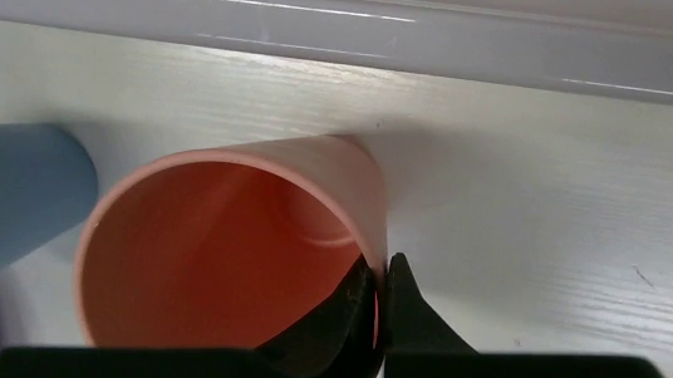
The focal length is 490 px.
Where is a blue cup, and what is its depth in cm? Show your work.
Pixel: (44, 189)
Endpoints: (43, 124), (43, 244)
Size in the image = 244 - 124 = 120 px
Physical size ≈ 6.2 cm
Depth = focal length · physical size / size in the image = 490 · 6.2 / 120 = 25.3 cm
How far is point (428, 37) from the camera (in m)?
0.12
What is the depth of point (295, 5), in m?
0.12
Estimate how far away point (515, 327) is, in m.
0.26
